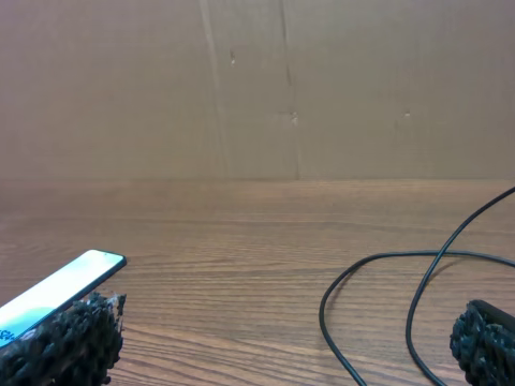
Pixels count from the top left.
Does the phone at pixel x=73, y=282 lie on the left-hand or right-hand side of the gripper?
left
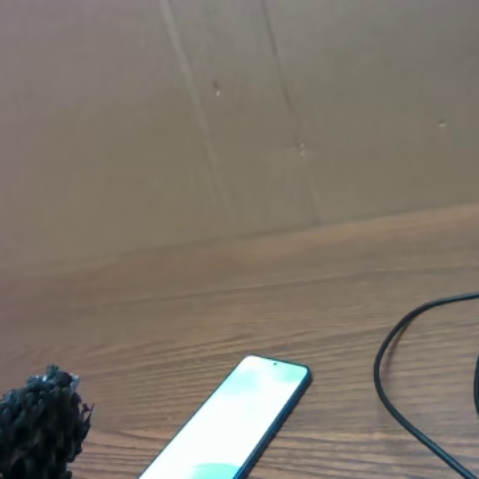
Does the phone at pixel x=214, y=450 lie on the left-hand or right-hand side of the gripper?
left
